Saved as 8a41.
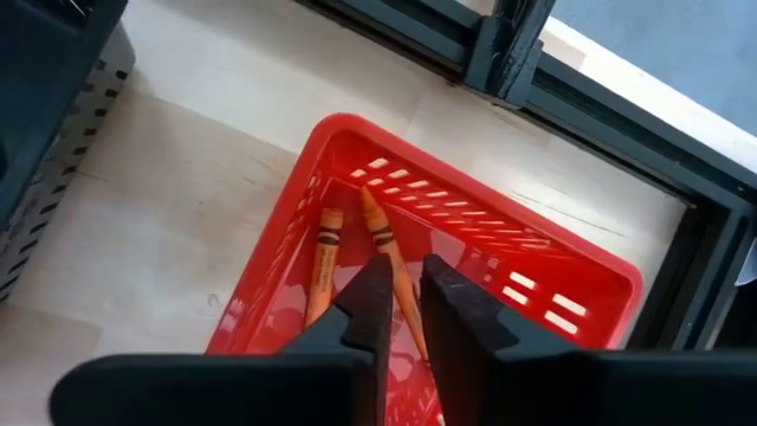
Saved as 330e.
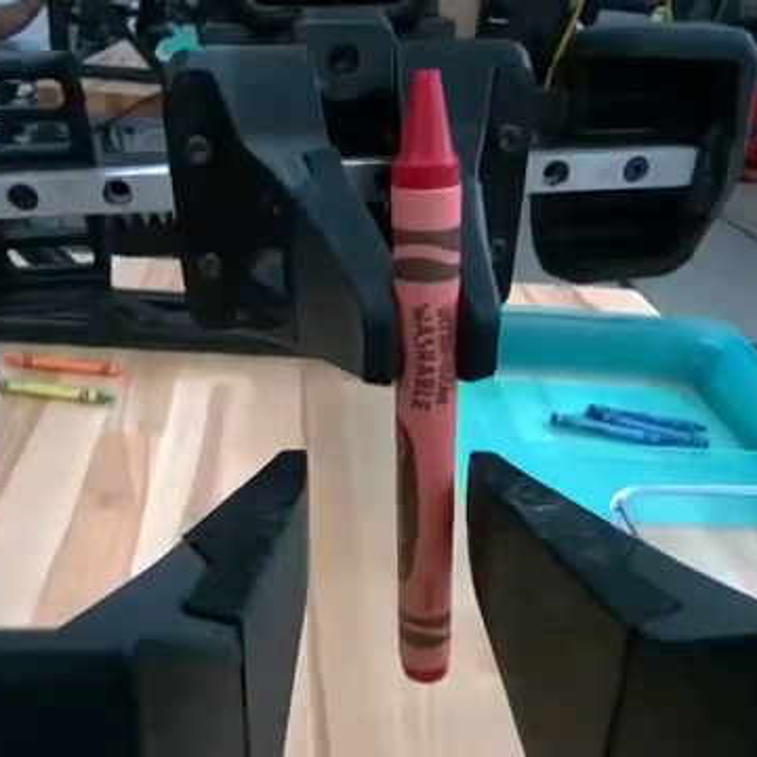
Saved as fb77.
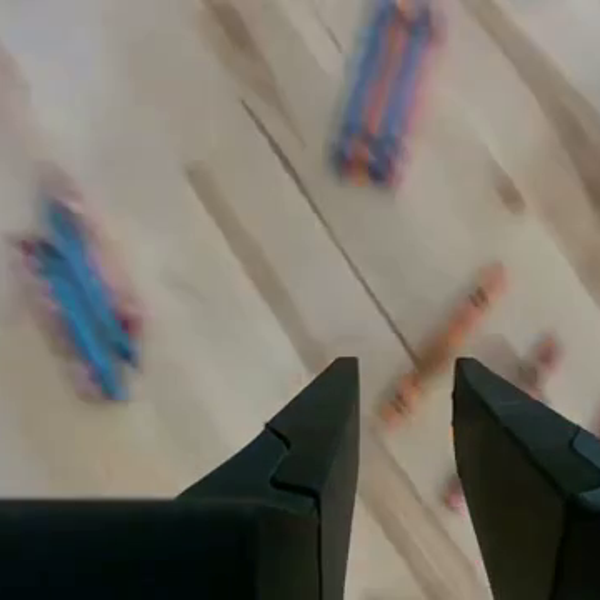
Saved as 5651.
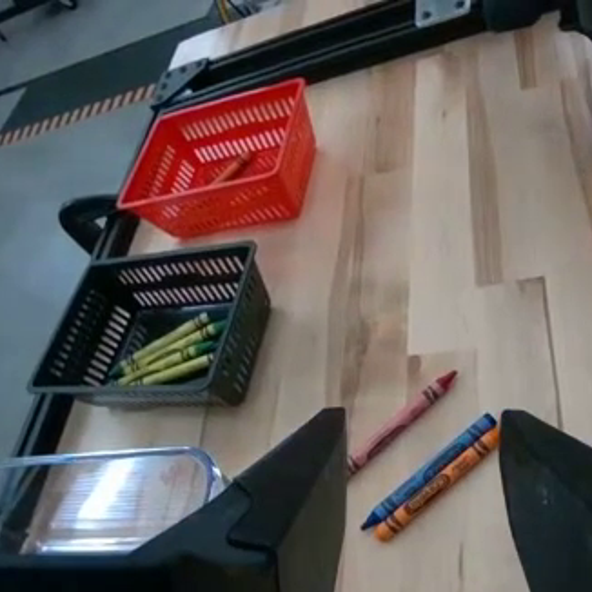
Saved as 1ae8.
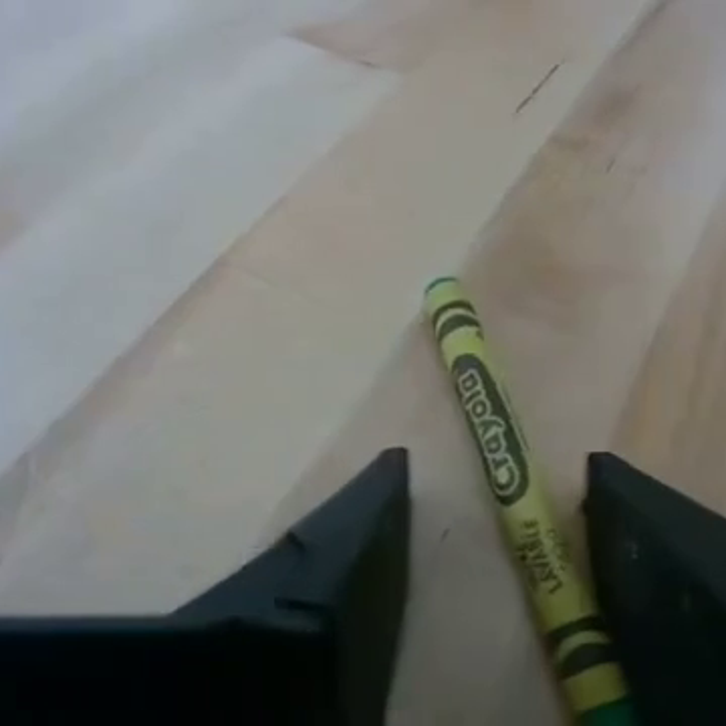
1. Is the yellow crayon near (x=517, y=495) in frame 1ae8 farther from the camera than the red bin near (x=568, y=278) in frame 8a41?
nope
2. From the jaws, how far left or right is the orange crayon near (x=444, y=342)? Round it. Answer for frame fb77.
right 1 inch
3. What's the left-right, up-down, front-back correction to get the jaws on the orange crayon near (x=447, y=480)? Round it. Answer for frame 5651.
right 1 inch; down 5 inches; forward 7 inches
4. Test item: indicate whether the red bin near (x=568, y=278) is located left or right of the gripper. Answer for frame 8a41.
right
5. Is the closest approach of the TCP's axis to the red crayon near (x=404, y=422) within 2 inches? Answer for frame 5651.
nope
